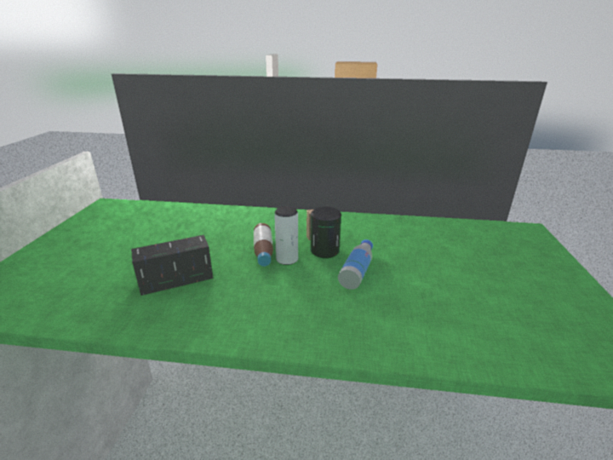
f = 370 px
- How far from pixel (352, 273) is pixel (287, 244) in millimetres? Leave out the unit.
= 169
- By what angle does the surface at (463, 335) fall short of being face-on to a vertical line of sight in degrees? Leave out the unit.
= 0
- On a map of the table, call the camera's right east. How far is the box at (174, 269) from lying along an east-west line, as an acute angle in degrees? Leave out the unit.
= 24
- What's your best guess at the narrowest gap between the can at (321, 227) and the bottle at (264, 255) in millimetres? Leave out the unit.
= 94
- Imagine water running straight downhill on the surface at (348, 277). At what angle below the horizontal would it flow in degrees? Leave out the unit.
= 90
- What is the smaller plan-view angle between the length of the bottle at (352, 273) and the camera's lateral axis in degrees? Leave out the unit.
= 68
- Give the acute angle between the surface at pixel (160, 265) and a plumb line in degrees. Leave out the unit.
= 0
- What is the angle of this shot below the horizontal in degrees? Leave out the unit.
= 28
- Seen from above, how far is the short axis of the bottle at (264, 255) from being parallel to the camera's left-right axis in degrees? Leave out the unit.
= 8
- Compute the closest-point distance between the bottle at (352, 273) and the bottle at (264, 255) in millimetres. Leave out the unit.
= 165
